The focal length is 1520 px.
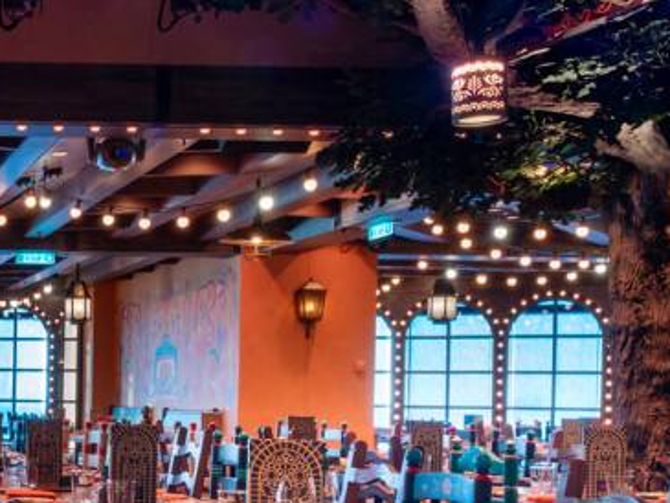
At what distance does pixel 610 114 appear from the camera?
22.7 feet

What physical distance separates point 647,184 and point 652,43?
1357 mm

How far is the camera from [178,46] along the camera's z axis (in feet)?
27.5

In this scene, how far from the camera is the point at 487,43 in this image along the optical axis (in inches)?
244

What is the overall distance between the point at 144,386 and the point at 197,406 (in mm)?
3435

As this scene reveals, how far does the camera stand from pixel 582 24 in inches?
245

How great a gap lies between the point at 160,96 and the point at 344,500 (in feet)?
12.5

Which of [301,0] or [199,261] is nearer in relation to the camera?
[301,0]

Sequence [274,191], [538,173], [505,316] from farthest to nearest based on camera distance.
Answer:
[505,316] → [274,191] → [538,173]

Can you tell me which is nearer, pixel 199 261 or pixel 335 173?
pixel 335 173

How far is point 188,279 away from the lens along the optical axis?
18.0 metres

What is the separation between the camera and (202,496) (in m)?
6.59

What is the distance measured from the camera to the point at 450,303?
1842 centimetres

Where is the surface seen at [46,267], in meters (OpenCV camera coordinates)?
(-3.78, 0.21, 19.98)

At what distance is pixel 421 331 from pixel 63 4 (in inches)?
559

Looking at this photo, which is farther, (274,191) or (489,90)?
(274,191)

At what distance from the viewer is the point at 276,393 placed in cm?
1574

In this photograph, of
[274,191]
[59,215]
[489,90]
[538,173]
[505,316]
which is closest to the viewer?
[489,90]

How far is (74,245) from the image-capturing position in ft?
52.1

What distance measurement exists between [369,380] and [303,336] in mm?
895

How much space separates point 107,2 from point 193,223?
7.42 meters

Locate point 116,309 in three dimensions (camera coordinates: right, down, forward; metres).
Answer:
(-3.23, 0.86, 22.48)

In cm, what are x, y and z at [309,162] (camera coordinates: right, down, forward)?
(-19, -66, 1142)
